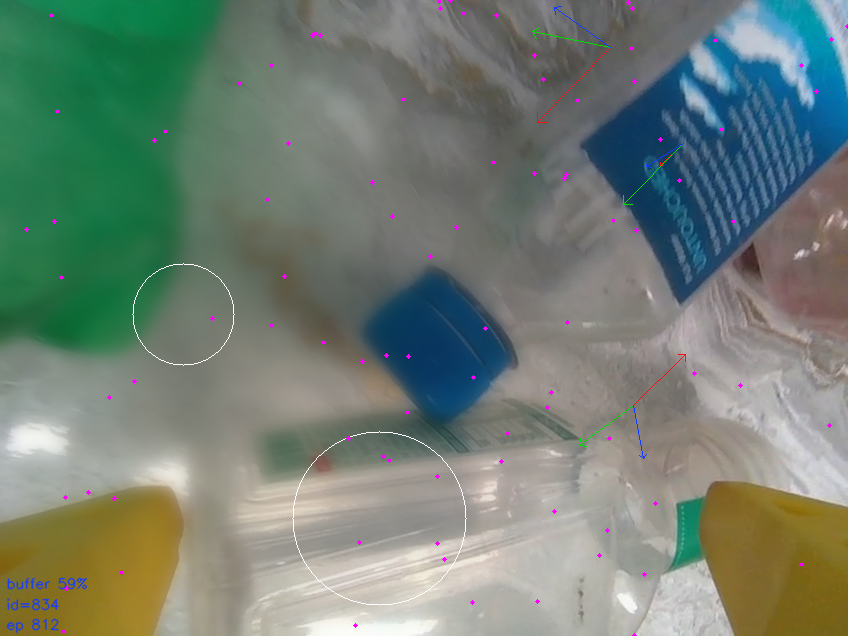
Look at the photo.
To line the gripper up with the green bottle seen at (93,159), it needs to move 8 centimeters to the left.
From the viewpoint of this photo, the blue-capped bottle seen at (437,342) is 11 centimeters away.
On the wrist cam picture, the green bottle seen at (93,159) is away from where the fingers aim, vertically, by 5 centimeters up.
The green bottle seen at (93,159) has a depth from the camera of 11 centimeters.
